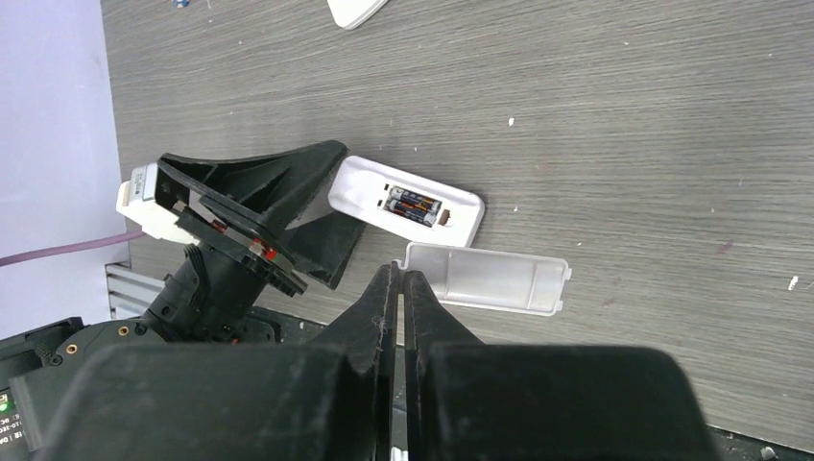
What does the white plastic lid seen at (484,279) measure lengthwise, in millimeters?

Roughly 55 millimeters.

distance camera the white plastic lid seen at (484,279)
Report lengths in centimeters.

About 15 centimeters.

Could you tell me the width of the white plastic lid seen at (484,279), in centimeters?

About 2 centimeters across.

